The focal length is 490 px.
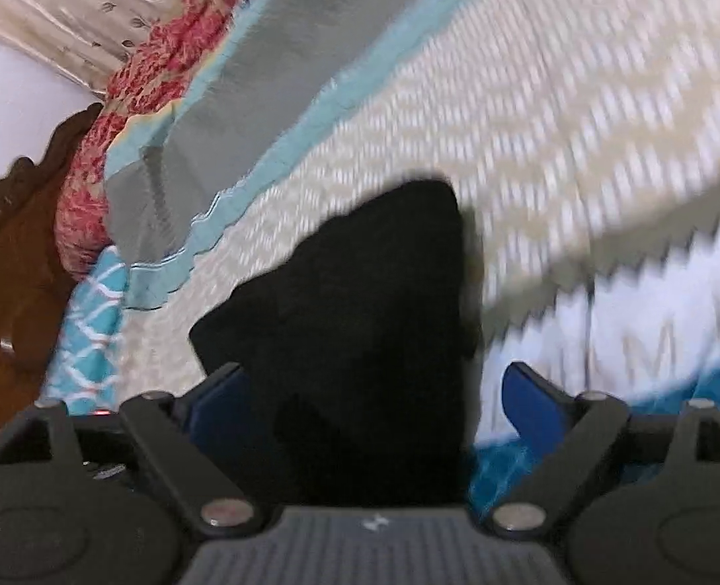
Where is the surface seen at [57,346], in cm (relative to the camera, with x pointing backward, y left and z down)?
(-96.8, 68.8, 13.6)

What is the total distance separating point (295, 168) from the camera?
497 mm

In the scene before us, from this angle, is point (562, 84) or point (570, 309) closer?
point (570, 309)

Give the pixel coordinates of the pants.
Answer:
(371, 292)

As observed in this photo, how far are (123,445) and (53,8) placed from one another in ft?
5.60

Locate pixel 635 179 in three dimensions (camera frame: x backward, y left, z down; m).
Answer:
(-0.155, -0.100, -0.039)

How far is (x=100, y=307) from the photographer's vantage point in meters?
0.85

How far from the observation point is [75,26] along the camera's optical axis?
4.031 ft

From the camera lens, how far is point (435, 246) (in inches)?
7.94

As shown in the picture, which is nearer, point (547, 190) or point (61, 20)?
point (547, 190)

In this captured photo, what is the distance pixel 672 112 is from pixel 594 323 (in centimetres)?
8.6

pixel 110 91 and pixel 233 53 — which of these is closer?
pixel 233 53

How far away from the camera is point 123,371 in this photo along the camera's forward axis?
0.77m

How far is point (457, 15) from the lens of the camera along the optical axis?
0.34 m

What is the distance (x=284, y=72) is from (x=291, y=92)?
4.5cm

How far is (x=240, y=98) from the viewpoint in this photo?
690 millimetres

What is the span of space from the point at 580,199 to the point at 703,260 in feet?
0.20

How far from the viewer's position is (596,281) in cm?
15.8

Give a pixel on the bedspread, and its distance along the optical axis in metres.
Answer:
(648, 61), 0.163 metres
